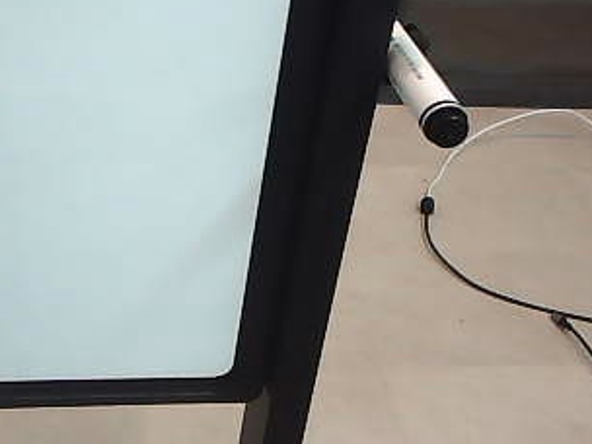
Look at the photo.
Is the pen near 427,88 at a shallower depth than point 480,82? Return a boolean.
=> True
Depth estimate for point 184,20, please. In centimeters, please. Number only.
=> 32.0
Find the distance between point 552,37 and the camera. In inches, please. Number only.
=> 94.2
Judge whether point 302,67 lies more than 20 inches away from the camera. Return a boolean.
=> False
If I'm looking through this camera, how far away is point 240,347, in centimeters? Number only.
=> 41.6
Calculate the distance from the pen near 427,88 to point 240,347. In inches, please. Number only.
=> 6.4
